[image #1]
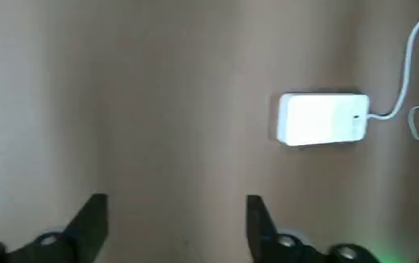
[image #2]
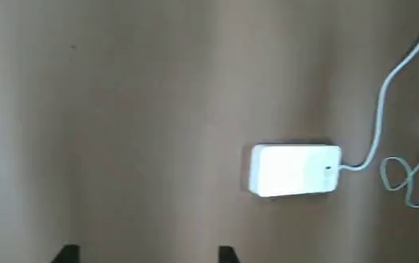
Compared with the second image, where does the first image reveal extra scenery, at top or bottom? Bottom.
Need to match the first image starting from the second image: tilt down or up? Down.
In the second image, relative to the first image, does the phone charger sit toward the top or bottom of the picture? Bottom.
